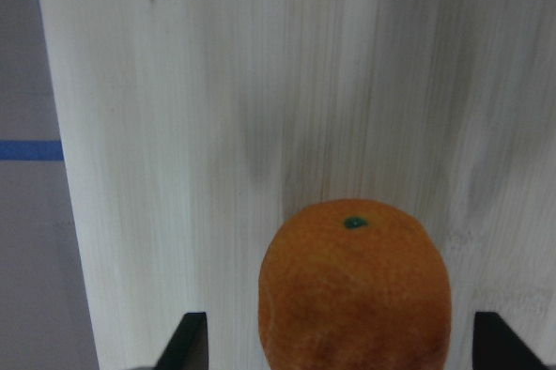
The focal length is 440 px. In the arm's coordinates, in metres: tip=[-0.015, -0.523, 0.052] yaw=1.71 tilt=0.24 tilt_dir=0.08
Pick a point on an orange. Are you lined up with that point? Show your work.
Orange: pixel (354, 298)
Going straight down, the gripper lands at: (336, 324)
Error right in the image: about 0.004 m
Error up in the image: about 0.026 m
Image right, in the arm's axes = (cos(yaw), sin(yaw)) = (cos(1.71), sin(1.71)) = (-0.139, 0.990)
Image up, in the arm's axes = (-sin(yaw), cos(yaw)) = (-0.990, -0.139)
Move = error right * image right + error up * image up = 0.004 * (-0.139, 0.990) + 0.026 * (-0.990, -0.139) = (-0.026, 0.000) m
Target = tip + move = (-0.015, -0.523) + (-0.026, 0.000) = (-0.041, -0.523) m
Length of the move = sqrt((-0.026)^2 + 0.000^2) = 0.026 m
Lined up (within 0.02 m)? 0.026 >= 0.02, so no
